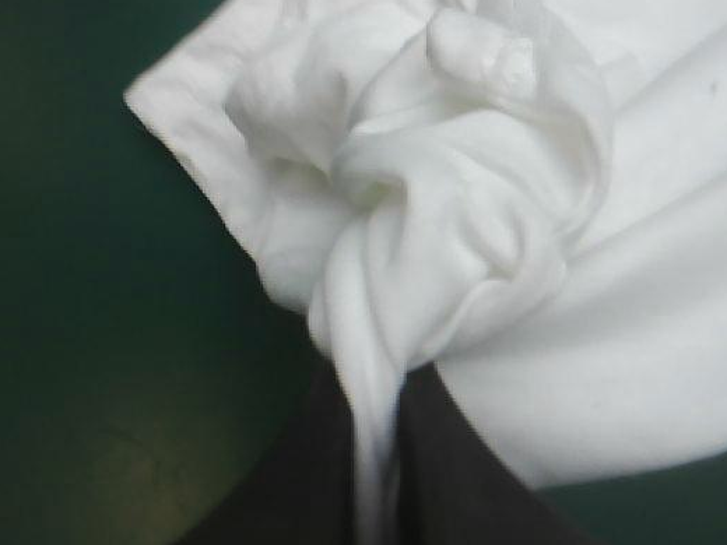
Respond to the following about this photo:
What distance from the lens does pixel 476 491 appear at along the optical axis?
7.8 centimetres

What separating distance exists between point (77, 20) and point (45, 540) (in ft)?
0.68

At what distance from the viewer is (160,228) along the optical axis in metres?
0.28

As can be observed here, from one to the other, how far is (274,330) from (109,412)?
0.07 m

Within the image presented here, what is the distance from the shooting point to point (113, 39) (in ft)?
0.92

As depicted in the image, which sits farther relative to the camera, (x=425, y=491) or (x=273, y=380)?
(x=273, y=380)

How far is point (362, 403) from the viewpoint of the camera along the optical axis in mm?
108

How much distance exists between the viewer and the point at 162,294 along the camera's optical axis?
0.907ft

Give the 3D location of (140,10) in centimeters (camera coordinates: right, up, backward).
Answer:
(-9.1, 10.8, -28.0)

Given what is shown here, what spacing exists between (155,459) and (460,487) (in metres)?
0.22

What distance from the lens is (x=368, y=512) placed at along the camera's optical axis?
0.11 metres

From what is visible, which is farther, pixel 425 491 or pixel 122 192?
pixel 122 192

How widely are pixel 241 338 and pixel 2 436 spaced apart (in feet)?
0.33

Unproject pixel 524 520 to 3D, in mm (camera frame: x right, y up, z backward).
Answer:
(16, -25, -72)

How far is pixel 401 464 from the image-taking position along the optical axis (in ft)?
0.33

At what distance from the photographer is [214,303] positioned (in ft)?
0.90

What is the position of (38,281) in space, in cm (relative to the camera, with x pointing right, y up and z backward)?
(-13.0, -0.3, -28.1)

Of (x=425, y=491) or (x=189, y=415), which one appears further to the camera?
(x=189, y=415)

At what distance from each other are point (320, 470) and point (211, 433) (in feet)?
0.66

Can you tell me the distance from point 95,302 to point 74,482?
70 millimetres

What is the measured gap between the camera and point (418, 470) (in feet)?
0.28
